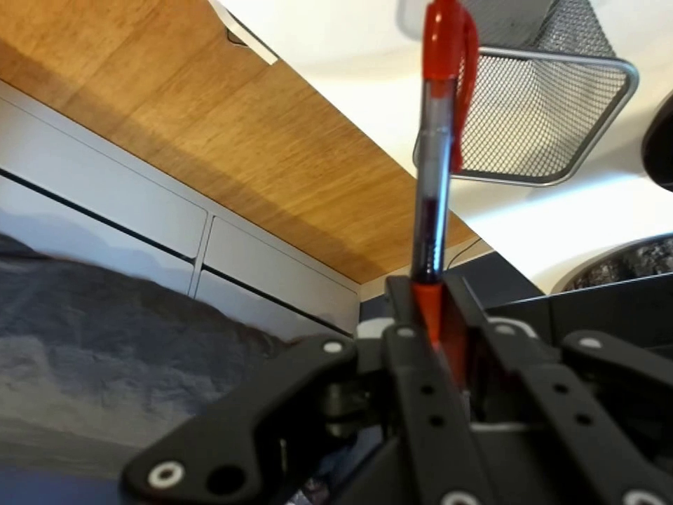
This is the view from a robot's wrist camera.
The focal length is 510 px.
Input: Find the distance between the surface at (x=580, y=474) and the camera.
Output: 7.6 centimeters.
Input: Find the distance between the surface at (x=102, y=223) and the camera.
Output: 149.3 centimeters.
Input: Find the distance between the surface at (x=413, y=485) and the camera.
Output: 7.4 centimeters.
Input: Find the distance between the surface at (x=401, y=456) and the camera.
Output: 8.6 centimeters.
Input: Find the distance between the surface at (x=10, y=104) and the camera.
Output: 143.0 centimeters.
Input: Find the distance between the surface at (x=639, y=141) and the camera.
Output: 43.8 centimeters.
